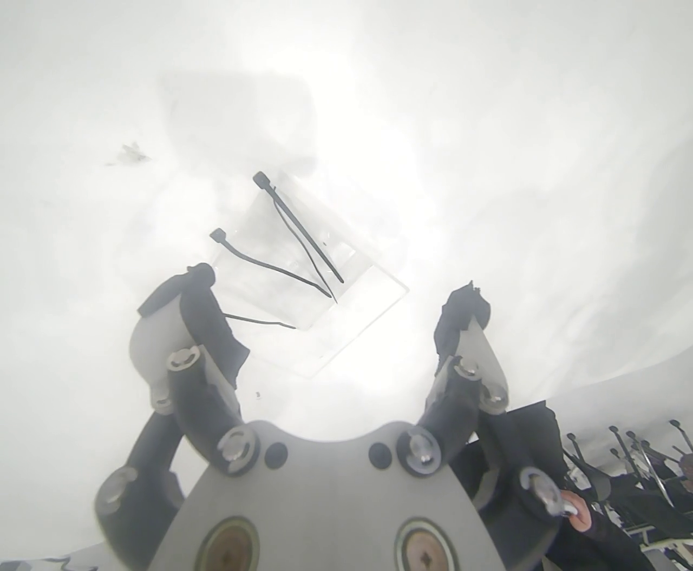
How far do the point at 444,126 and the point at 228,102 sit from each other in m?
0.113

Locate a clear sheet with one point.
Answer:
(356, 304)

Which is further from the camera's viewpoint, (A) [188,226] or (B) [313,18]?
(A) [188,226]

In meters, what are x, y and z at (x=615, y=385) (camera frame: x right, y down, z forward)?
(2.212, 0.798, 1.889)

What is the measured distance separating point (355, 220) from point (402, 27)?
9.0cm

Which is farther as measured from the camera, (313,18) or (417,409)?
(417,409)

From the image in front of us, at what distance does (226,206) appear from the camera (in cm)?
14.0

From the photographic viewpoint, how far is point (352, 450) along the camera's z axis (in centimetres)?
5.9

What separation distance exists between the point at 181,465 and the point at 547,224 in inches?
16.80

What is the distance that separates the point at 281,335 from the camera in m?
0.198

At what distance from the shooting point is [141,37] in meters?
0.099

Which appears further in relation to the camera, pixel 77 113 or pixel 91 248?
pixel 91 248

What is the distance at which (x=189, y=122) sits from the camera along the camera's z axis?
0.383ft

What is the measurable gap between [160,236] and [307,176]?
9.4cm

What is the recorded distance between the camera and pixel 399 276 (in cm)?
18.4

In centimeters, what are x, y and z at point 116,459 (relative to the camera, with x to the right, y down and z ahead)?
(-22.4, 18.3, 25.0)

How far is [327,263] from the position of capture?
6.66 inches

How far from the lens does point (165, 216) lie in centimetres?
13.7
